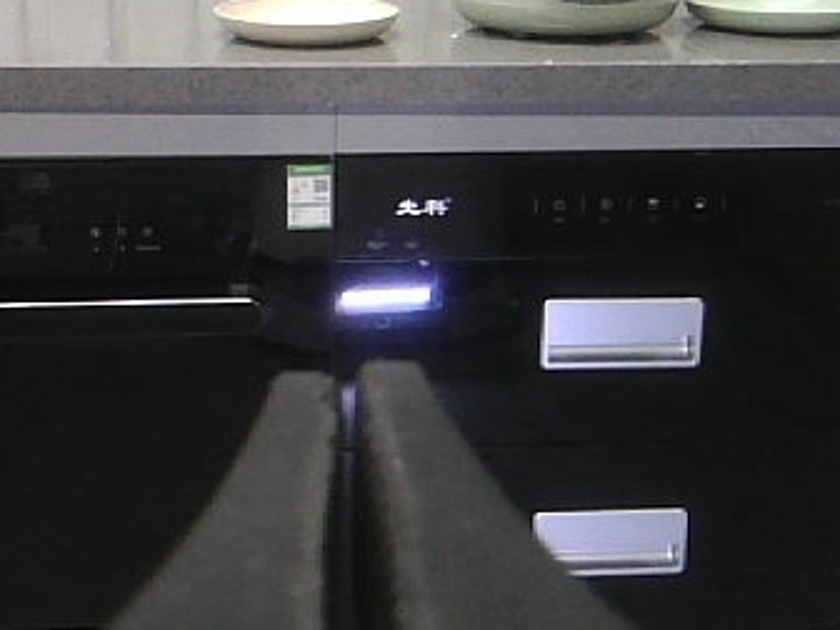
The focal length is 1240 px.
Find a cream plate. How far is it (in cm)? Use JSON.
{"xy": [301, 18], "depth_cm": 134.0}
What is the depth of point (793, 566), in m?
1.335
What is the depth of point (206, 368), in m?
1.217
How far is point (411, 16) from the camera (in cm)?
144.1
